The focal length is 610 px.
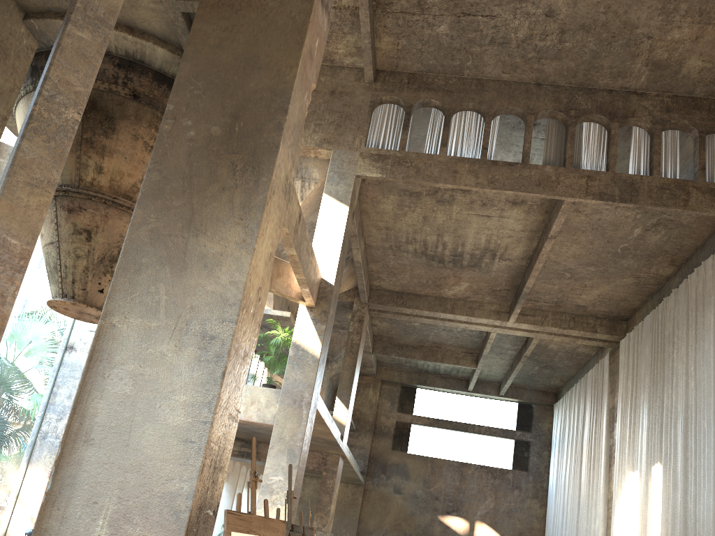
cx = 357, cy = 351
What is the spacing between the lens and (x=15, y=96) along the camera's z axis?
6.93 metres

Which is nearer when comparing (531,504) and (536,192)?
(536,192)

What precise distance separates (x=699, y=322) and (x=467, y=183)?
601cm

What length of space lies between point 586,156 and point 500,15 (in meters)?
3.40

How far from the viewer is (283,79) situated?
17.7ft

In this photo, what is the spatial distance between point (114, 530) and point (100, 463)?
1.62 feet

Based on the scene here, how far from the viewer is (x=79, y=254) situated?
7525 mm

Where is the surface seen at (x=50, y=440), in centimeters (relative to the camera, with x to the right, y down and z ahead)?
(-584, 171, 1167)

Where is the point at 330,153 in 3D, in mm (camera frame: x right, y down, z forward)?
(-587, -4319, 13395)

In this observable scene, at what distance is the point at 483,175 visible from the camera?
41.9 feet

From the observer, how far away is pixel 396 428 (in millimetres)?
28185

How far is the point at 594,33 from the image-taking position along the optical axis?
11.9 m

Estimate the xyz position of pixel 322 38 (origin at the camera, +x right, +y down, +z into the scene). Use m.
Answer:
(-0.35, -3.10, 6.07)

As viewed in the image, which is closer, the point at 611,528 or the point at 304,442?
the point at 304,442

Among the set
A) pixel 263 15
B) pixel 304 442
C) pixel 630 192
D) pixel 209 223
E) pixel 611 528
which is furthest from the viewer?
pixel 611 528

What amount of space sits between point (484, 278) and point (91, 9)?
14.3m

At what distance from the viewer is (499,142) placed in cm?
1867

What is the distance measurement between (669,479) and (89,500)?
13.2 m

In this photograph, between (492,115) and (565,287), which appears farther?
(565,287)

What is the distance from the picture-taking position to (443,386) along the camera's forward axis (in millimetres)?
28300

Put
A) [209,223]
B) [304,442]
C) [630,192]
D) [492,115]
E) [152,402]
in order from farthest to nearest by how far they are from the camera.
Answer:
[492,115] → [630,192] → [304,442] → [209,223] → [152,402]

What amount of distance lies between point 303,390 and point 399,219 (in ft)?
19.9

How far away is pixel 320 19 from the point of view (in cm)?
592
